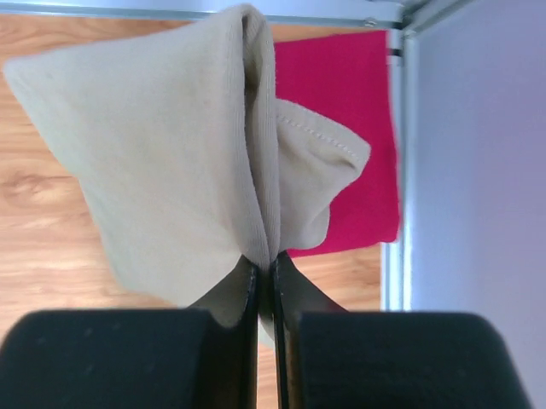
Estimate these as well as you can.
**Work out how far the crimson shirt is from the camera's viewpoint. [centimeters] Number only. If it isn't there, say missing.**
33.8

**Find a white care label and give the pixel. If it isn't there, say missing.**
missing

